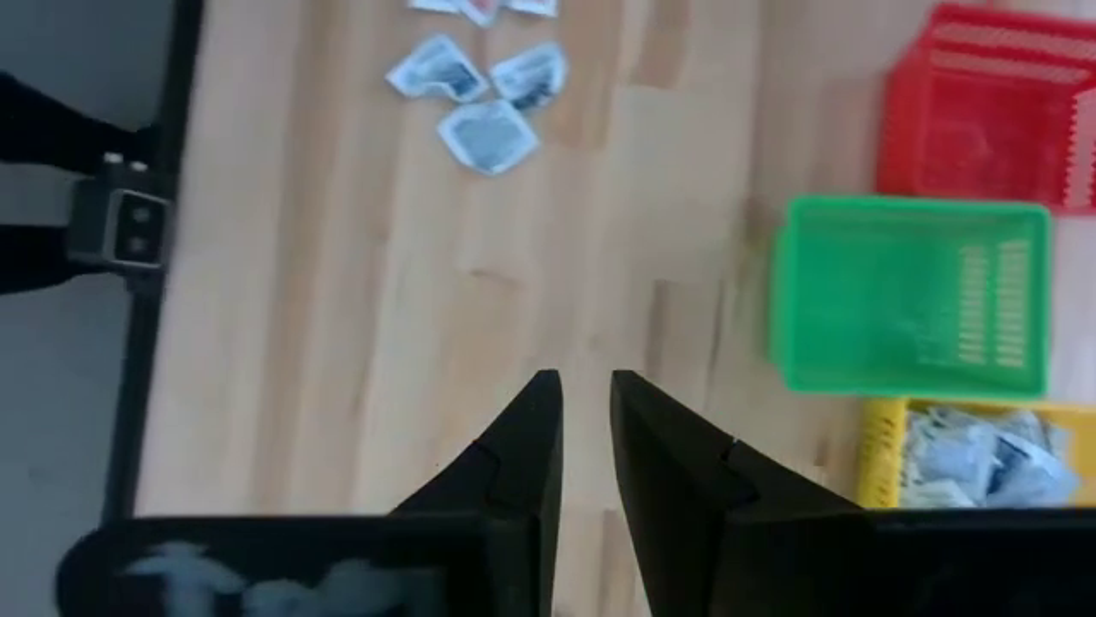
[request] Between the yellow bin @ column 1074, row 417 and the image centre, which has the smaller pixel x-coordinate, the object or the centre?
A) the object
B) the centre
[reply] B
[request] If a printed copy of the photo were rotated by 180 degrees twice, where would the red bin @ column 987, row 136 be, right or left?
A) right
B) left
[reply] A
